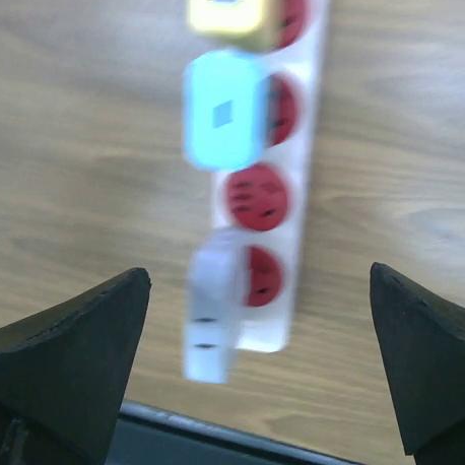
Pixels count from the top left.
How far ahead of the fingertips is the yellow charger seen at (237, 10), measured along the gripper's pointing direction? Reply in plain English. Answer: Around 2.6 inches forward.
Determine whether the gripper is lined up with the yellow charger seen at (237, 10) to a tolerance of 2 inches. (yes/no) Answer: no
